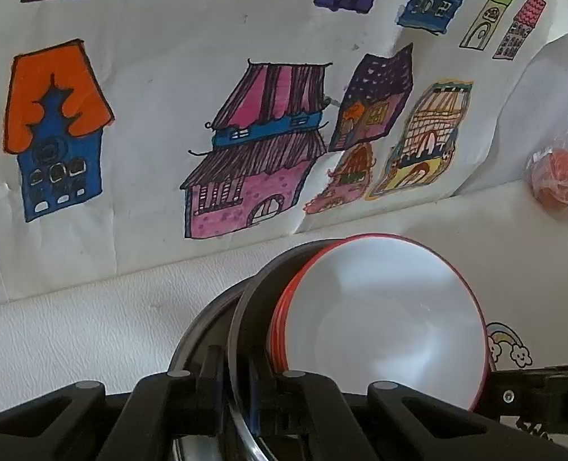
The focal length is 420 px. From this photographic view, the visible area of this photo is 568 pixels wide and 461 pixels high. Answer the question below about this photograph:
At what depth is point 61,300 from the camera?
19.8cm

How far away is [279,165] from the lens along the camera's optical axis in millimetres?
231

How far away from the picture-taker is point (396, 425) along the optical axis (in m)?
0.076

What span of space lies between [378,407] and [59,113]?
145mm

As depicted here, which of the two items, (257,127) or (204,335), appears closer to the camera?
(204,335)

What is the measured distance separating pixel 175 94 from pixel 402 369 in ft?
0.489

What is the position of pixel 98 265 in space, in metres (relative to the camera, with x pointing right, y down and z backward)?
(-0.099, 0.018, -0.210)

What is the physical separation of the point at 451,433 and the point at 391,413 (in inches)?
0.56

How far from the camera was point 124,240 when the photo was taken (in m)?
0.209

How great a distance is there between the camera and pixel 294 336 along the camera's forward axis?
154mm

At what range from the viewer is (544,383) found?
133mm

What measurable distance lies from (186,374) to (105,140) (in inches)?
4.14

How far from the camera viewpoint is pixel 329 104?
212 millimetres

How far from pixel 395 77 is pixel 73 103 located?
0.560 ft

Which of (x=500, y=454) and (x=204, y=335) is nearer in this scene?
(x=500, y=454)

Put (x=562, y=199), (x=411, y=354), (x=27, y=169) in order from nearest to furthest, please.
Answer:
(x=27, y=169)
(x=411, y=354)
(x=562, y=199)

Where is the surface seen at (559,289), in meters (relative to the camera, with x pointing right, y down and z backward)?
(0.279, 0.053, -0.353)

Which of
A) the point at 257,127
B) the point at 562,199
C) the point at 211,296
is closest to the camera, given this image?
the point at 257,127

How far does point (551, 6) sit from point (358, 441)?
1.127 ft

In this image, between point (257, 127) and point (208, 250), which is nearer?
point (257, 127)

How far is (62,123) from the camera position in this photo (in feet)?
0.468

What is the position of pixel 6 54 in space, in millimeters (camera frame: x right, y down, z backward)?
(-90, -61, -109)

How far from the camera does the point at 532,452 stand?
6.0cm
